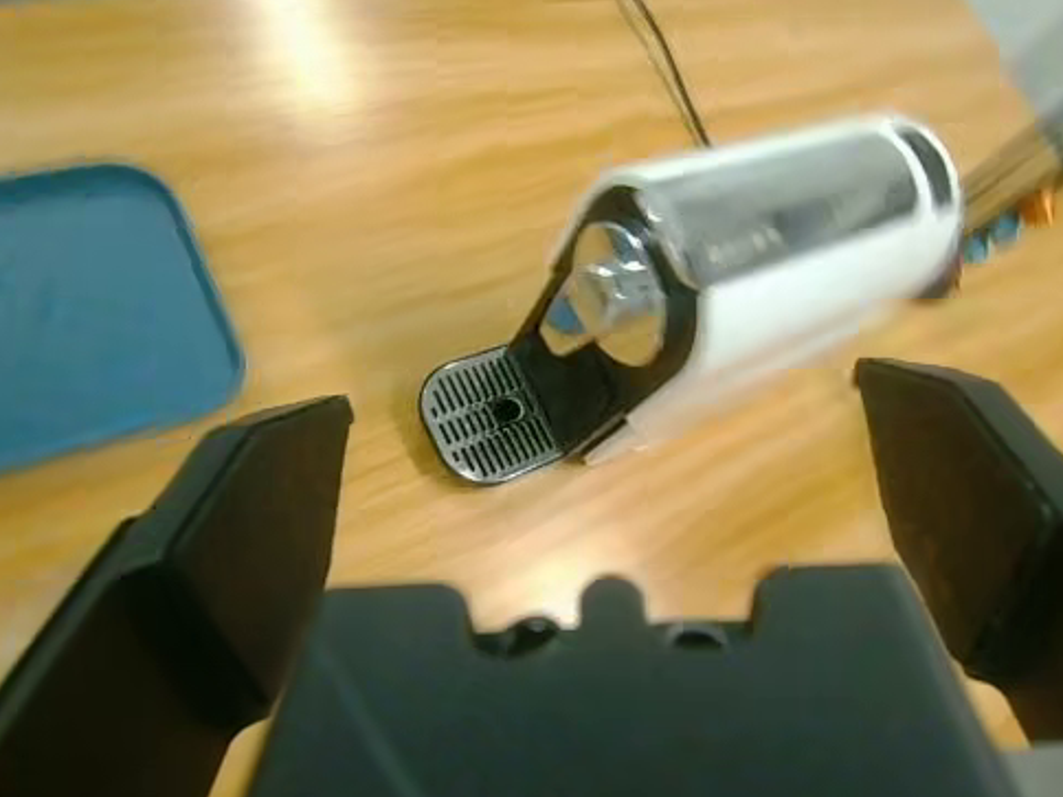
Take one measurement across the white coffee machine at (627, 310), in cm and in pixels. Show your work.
True span ≈ 32.3 cm
Edges: (424, 421), (940, 142)
Span in the image = sqrt((940 - 424)^2 + (421 - 142)^2) = 587 px
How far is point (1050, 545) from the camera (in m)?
0.072
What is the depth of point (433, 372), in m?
0.404
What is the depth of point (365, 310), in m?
0.427
